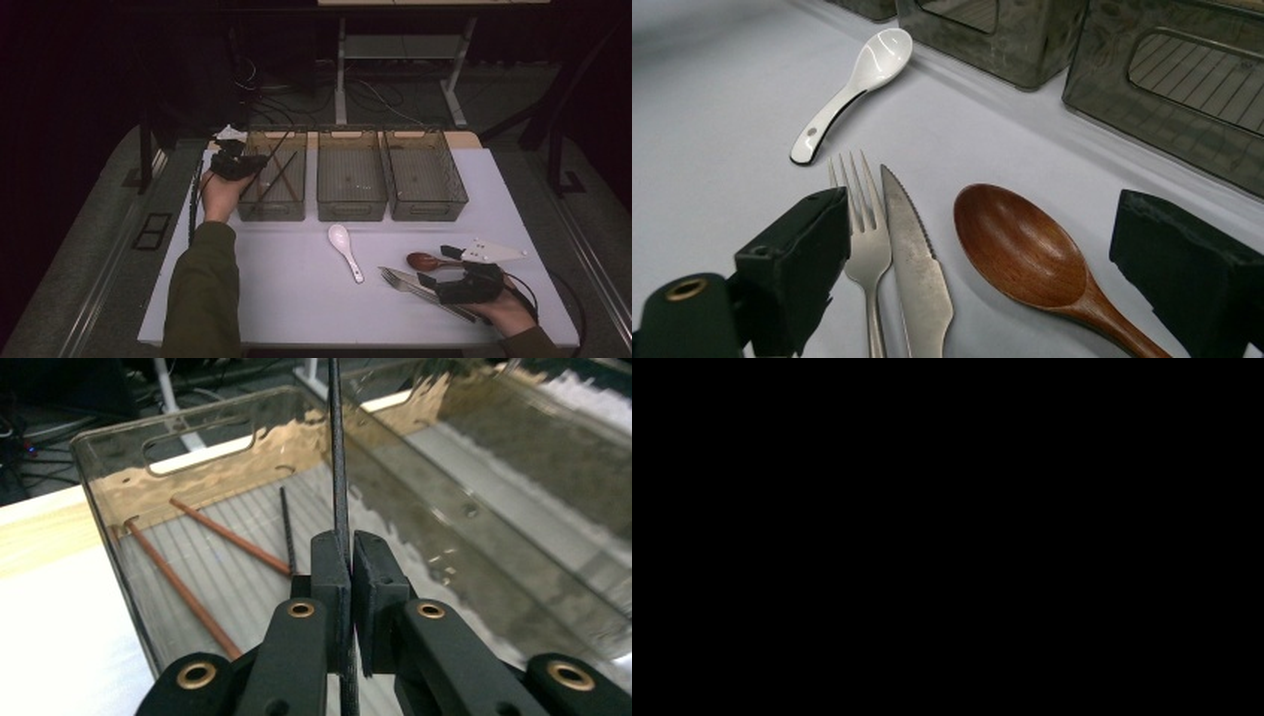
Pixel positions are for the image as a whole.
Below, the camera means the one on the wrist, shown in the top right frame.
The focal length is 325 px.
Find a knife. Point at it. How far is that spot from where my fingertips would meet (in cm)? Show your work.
Where the fingertips would meet: at (973, 198), depth ≈ 11.2 cm
Knife: at (911, 253), depth ≈ 14.9 cm
Ahead = object depth - fingertip depth = 14.9 - 11.2 = 3.7 cm
Right of the fingertips ≈ -2.6 cm
Down from the fingertips ≈ 2.7 cm
Total distance = sqrt(ahead^2 + right^2 + down^2) = sqrt(3.7^2 + (-2.6)^2 + 2.7^2) = 5.3 cm
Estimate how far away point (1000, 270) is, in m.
0.132
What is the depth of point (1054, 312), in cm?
12.2
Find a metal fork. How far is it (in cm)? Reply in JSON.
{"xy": [867, 247], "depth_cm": 15.3}
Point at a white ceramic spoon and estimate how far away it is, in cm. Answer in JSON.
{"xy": [856, 82], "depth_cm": 22.8}
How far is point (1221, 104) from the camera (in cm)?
20.3
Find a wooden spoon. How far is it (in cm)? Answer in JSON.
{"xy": [1020, 247], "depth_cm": 13.7}
